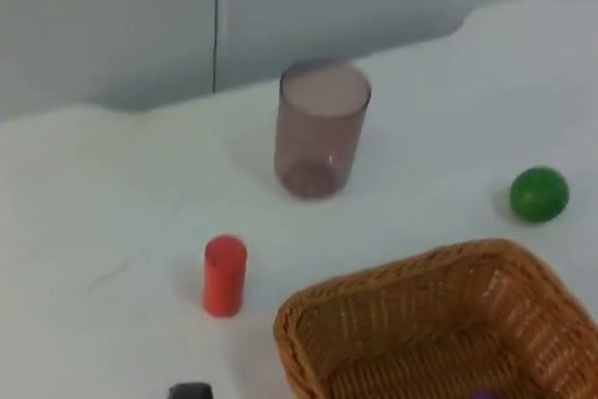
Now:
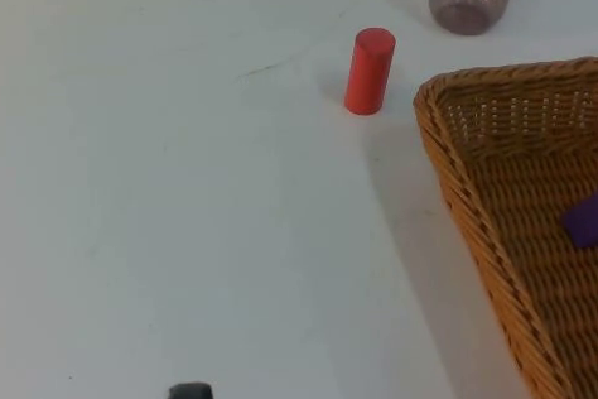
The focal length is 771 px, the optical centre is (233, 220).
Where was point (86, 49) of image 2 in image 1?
out of view
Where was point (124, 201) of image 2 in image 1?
out of view
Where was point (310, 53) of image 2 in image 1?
[160, 243]
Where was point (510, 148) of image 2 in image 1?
[375, 347]
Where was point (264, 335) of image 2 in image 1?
out of view
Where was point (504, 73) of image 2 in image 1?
[358, 284]
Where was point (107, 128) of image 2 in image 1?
out of view
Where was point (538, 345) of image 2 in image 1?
out of view
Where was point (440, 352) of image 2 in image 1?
out of view
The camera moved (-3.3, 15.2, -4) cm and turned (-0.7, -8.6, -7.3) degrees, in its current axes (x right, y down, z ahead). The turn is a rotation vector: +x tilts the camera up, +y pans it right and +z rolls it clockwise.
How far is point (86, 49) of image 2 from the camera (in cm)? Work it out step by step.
Match in image 1: out of view, so can't triangulate
Estimated depth ≈ 66.4 cm
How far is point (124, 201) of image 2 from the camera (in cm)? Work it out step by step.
Match in image 1: out of view, so can't triangulate
Estimated depth ≈ 54.3 cm
